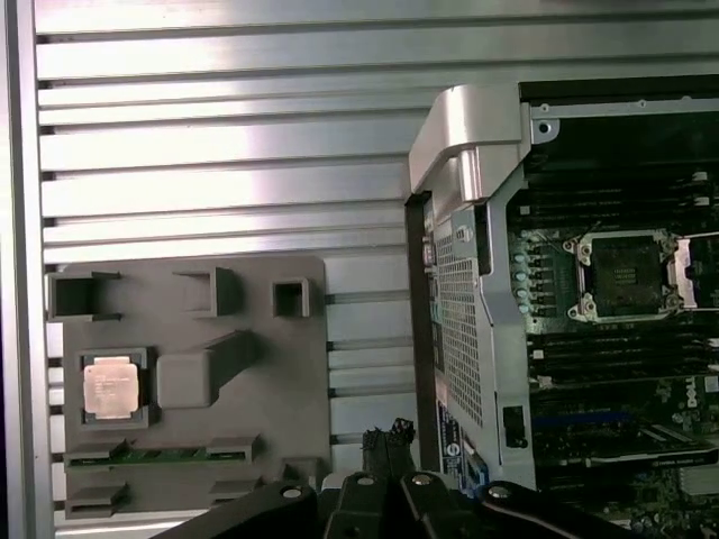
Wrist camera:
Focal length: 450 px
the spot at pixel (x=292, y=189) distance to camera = 38.3 centimetres
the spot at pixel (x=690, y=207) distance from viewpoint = 36.5 centimetres
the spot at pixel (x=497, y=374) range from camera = 21.3 centimetres
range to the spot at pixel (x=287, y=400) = 37.2 centimetres
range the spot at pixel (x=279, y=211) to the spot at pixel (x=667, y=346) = 34.4 centimetres
